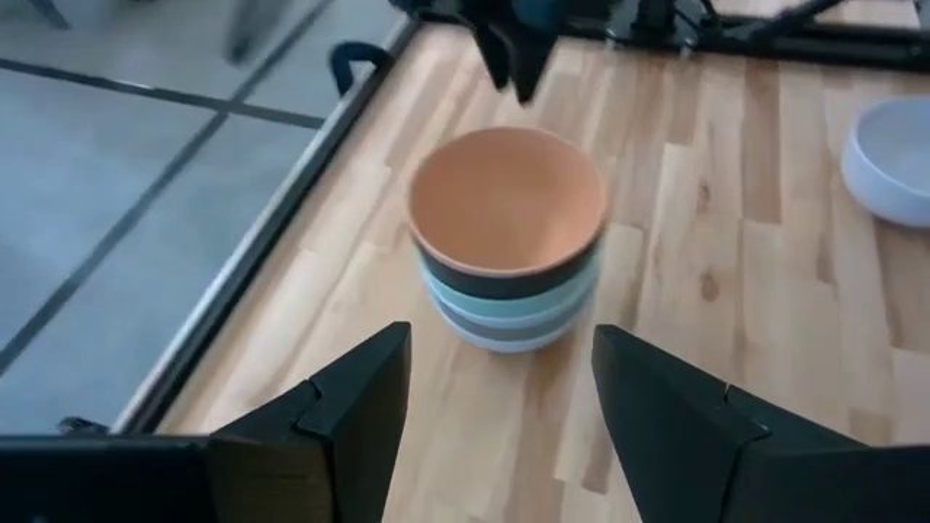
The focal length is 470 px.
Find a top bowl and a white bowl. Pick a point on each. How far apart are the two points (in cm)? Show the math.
Top bowl: at (509, 191), depth ≈ 37.9 cm
White bowl: at (887, 154), depth ≈ 50.9 cm
Difference across the image ≈ 42.9 cm
Depth difference = 50.9 - 37.9 = 13.0 cm
Total distance = √(difference across the image² + depth difference²) = √(42.9² + 13.0²) = 44.8 cm
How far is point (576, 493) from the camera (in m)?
0.38
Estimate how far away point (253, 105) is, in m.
2.11
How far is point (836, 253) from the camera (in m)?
0.48
